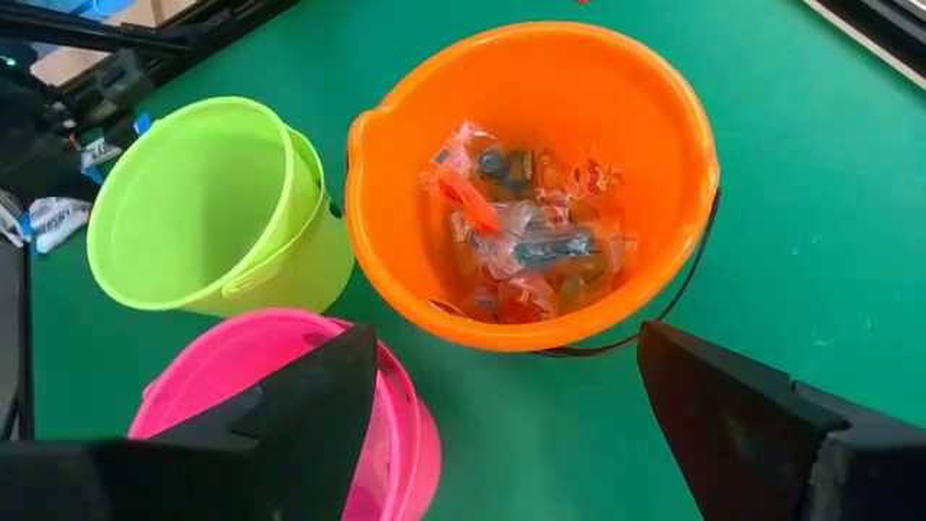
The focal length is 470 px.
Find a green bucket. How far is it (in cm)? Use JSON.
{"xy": [220, 240], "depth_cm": 37.3}
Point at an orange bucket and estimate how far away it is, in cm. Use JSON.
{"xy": [557, 84], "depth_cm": 25.7}
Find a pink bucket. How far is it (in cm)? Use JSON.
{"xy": [226, 361], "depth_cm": 25.6}
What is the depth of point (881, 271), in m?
0.282
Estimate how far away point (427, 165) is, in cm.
27.2
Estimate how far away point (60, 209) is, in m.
0.475
